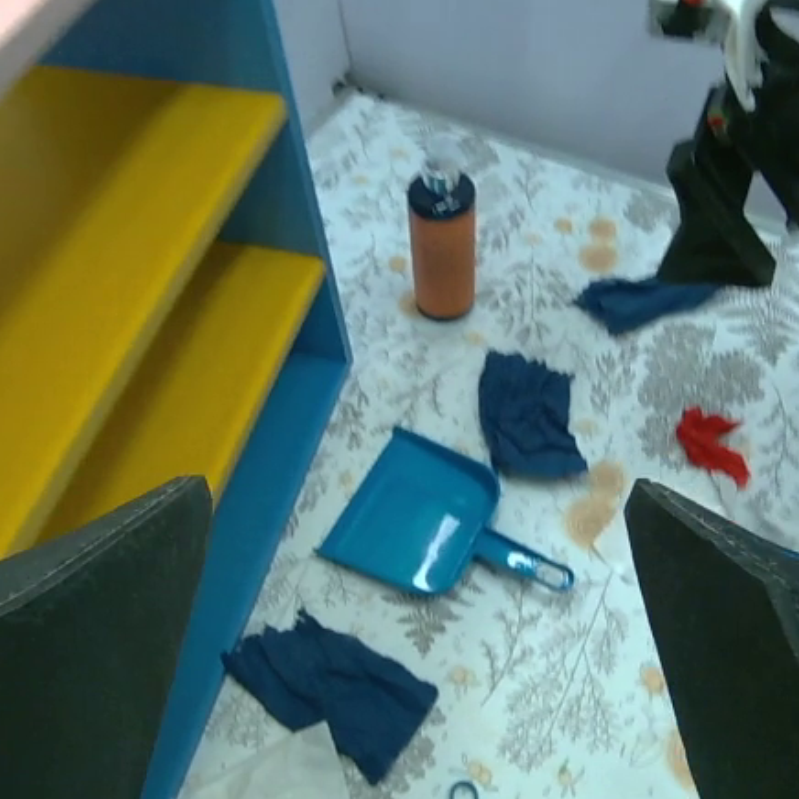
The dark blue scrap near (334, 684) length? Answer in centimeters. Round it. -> 13 centimetres
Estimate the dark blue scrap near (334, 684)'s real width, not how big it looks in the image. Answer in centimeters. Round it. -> 7 centimetres
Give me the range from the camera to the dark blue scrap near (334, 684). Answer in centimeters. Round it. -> 49 centimetres
